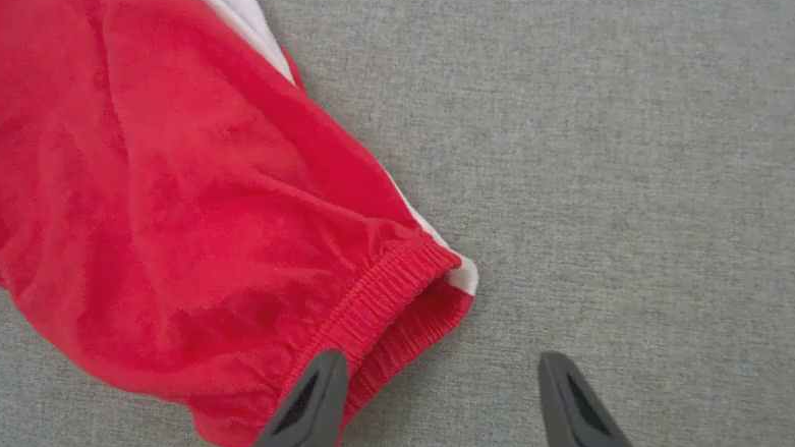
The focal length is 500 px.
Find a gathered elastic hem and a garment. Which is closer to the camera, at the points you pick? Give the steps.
Gathered elastic hem: pixel (393, 306), depth ≈ 15.9 cm
Garment: pixel (128, 189), depth ≈ 18.5 cm
Depths: 15.9 < 18.5
Closer to the camera: gathered elastic hem
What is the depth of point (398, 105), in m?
0.209
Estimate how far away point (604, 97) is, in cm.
20.9
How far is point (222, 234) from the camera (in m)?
0.171
